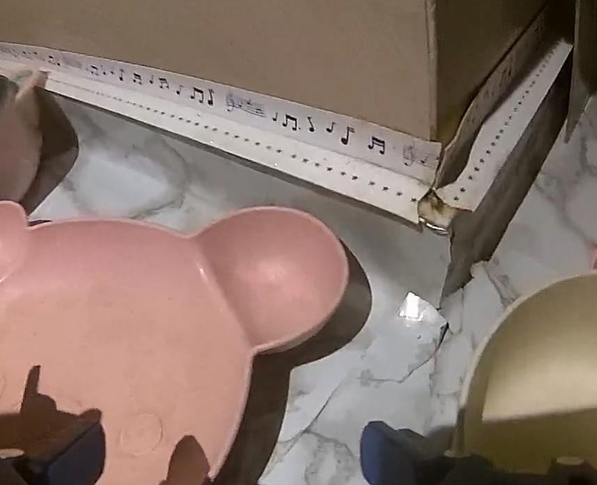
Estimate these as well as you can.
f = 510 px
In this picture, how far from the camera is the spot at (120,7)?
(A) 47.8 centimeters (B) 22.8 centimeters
B
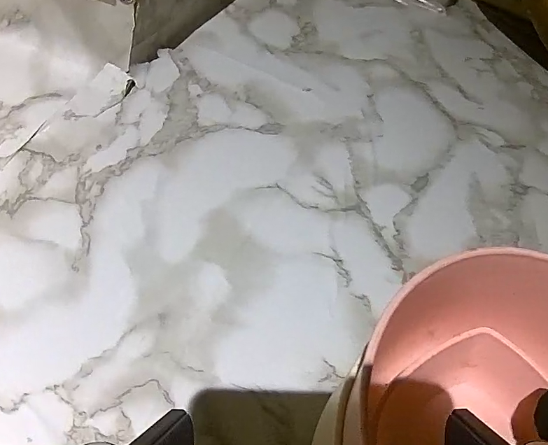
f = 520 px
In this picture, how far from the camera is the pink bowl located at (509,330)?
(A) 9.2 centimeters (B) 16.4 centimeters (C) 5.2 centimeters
B
